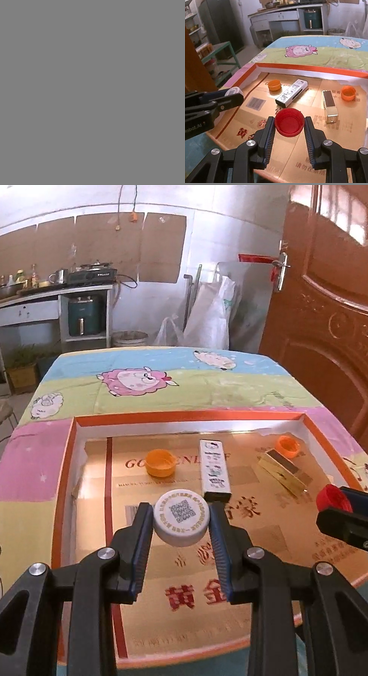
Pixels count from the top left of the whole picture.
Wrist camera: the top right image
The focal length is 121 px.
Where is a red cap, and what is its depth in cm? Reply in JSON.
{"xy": [289, 124], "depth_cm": 11.7}
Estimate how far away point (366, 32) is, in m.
1.056
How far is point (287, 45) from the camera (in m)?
0.482
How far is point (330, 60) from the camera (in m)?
0.330
